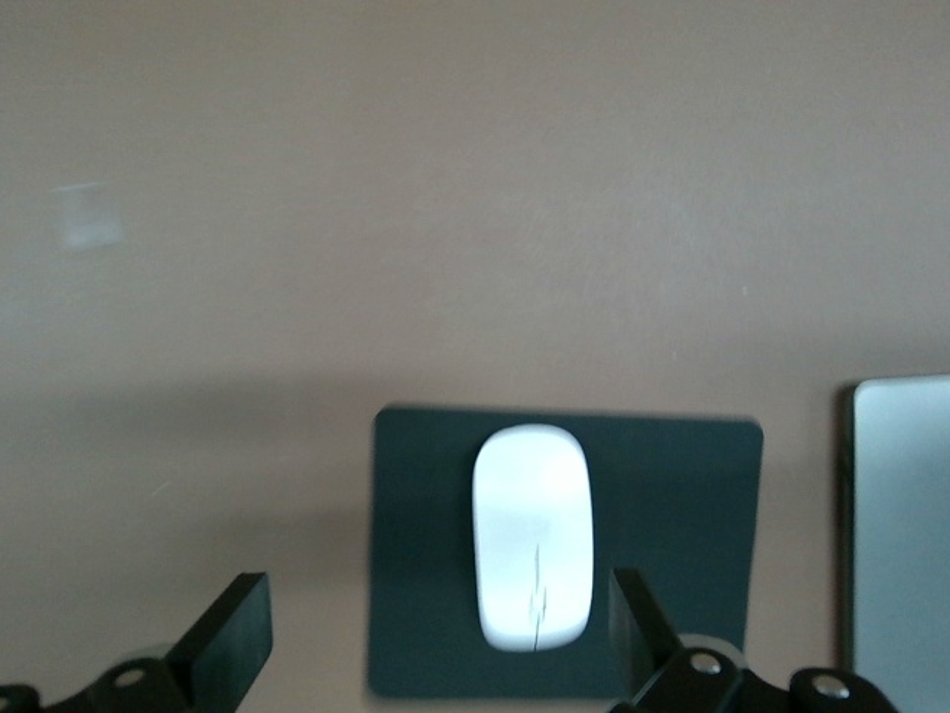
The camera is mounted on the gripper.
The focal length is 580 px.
[request] Could you tell me the width of the mouse?
Options: 7 mm | 29 mm | 60 mm | 14 mm
[reply] 60 mm
[request] Where along the depth axis is the mouse, counting from the camera?
Options: 132 mm | 288 mm
[reply] 288 mm
